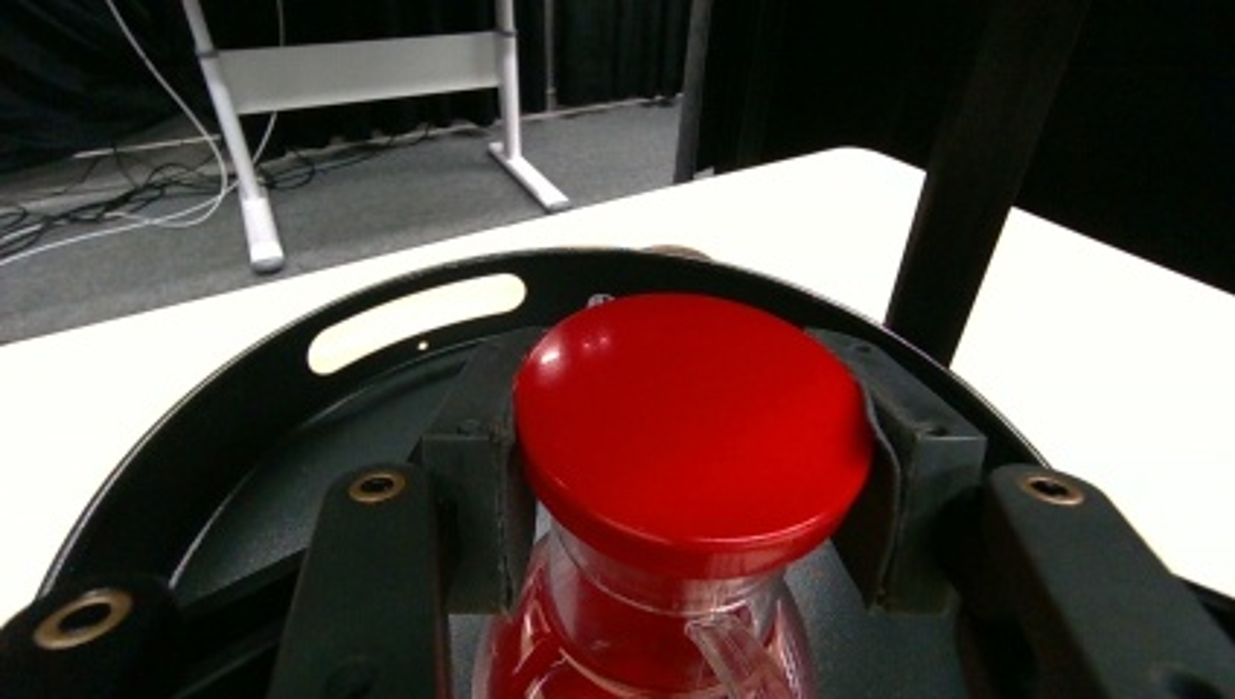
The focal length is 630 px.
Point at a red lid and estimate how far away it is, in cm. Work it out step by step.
Location: (691, 415)
Opposite edges: (519, 436), (869, 436)
Size in the image = 869 − 519 = 350 px
Physical size ≈ 4.3 cm
Distance = focal length × physical size / size in the image = 630 × 4.3 / 350 = 7.7 cm
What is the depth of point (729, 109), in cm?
131.9
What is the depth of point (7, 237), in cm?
154.8
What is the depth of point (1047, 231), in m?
0.39
